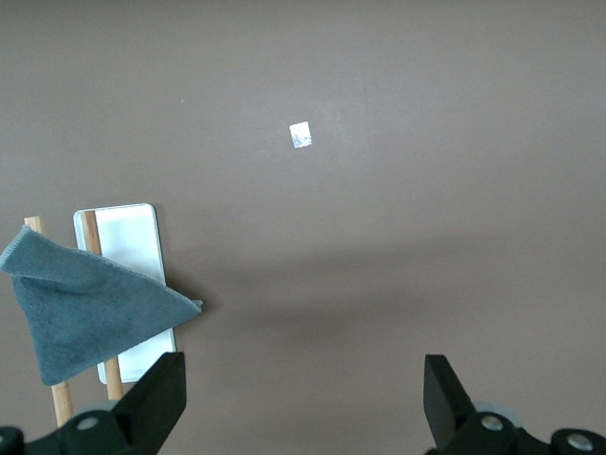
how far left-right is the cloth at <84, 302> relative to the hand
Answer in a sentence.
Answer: The arm's lateral step to align the jaws with the cloth at <84, 302> is 9.9 in left.
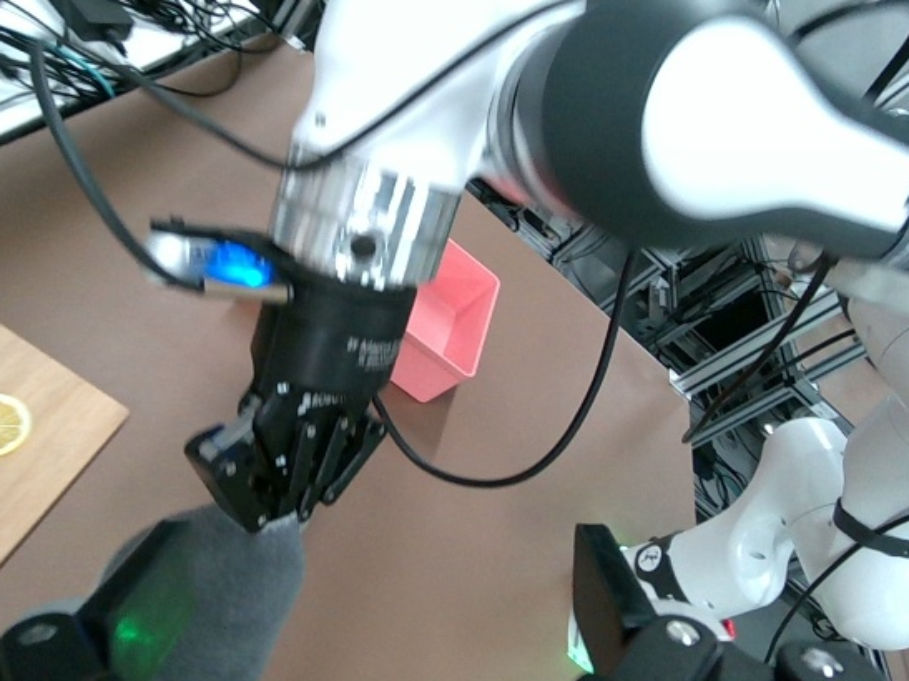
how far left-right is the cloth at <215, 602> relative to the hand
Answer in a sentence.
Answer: The arm's lateral step to align the jaws with the cloth at <215, 602> is 4.0 in left.
